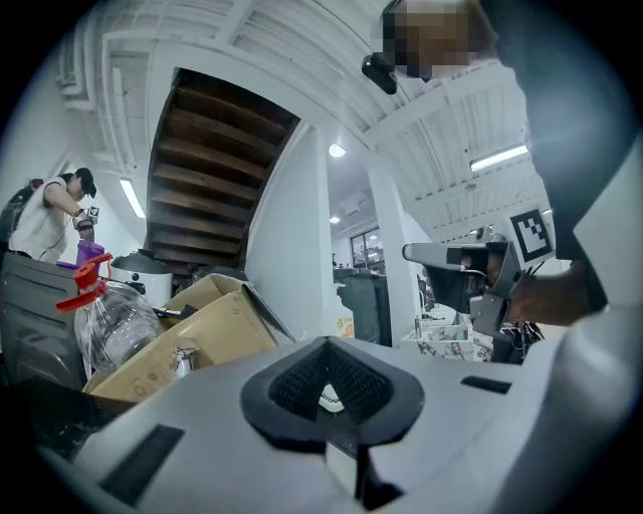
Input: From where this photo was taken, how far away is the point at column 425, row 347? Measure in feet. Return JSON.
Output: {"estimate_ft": 2.4}
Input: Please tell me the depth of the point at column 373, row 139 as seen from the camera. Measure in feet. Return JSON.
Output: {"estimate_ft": 4.6}
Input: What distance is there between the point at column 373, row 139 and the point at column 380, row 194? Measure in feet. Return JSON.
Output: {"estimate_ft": 2.1}
